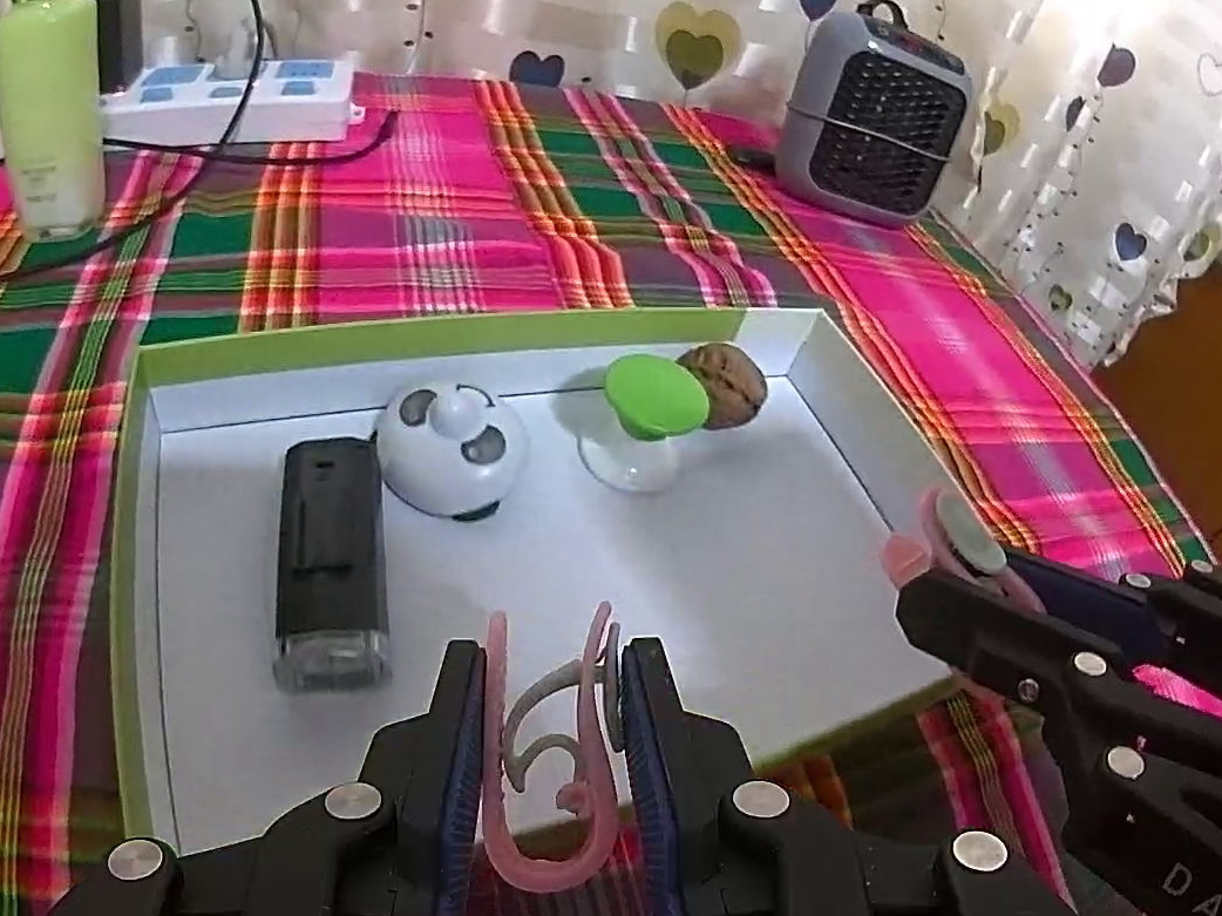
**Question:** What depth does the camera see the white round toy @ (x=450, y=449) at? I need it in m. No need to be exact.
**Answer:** It's about 0.20 m away.

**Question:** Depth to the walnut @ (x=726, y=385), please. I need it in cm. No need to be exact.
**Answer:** Approximately 24 cm.

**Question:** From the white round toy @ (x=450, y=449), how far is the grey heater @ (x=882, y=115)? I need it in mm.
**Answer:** I get 354 mm.

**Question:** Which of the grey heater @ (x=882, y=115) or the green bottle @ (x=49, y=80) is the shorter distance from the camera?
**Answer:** The closer one is the green bottle.

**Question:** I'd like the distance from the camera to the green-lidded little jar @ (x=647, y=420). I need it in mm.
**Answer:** Its depth is about 205 mm.

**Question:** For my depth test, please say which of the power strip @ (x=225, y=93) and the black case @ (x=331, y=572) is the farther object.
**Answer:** The power strip, by depth.

